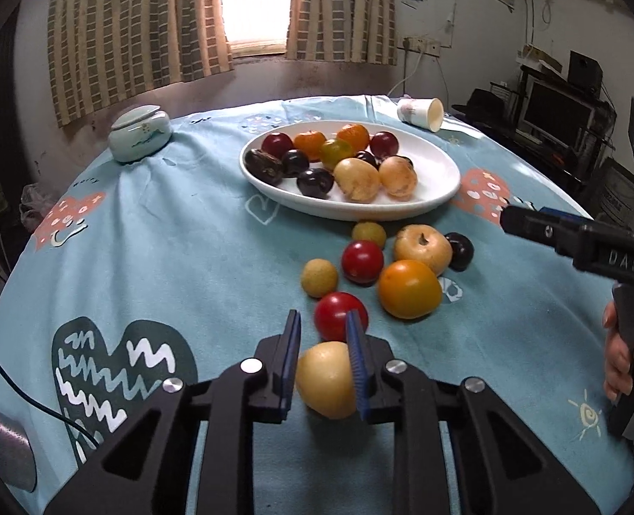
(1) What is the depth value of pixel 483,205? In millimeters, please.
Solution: 263 mm.
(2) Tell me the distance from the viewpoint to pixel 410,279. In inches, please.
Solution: 6.1 in.
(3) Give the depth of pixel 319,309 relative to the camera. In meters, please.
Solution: 0.149 m.
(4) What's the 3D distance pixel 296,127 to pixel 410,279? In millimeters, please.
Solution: 300 mm.
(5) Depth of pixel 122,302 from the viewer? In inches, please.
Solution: 6.5 in.
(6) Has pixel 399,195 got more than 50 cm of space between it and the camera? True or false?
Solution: False.
